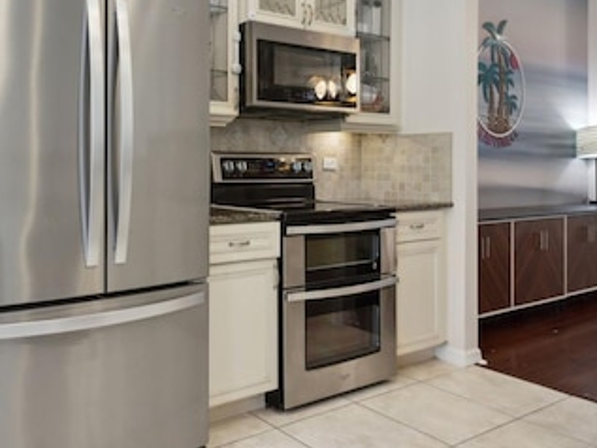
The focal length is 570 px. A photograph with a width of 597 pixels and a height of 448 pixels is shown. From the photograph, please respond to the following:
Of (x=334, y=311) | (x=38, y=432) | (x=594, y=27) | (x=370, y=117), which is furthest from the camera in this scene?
(x=594, y=27)

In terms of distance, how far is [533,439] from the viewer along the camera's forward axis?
9.03 feet

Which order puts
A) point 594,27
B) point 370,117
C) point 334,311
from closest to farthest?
point 334,311, point 370,117, point 594,27

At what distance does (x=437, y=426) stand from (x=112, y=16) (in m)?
2.23

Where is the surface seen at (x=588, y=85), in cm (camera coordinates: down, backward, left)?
(-137, -611, -272)

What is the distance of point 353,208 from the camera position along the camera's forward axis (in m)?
3.05

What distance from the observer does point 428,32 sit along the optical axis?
3665 millimetres

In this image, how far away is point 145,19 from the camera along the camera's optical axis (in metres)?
1.89

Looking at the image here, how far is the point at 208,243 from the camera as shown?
222 centimetres

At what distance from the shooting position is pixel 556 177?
5829mm

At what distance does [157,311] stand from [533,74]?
4.60m

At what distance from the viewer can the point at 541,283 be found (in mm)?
4841

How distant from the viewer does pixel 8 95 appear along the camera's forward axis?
158 centimetres

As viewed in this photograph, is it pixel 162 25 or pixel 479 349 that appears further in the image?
pixel 479 349

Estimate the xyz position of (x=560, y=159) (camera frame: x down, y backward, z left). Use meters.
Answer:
(-0.63, -5.86, -2.34)

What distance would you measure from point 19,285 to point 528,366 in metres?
3.07

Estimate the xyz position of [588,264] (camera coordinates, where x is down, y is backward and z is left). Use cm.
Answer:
(30, -535, -231)

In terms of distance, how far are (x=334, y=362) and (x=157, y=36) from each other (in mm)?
1807

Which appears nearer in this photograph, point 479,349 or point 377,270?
point 377,270

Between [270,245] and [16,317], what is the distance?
49.8 inches

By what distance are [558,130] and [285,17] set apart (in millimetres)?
3672

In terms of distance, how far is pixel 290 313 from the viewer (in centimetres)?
274

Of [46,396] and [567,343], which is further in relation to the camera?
[567,343]
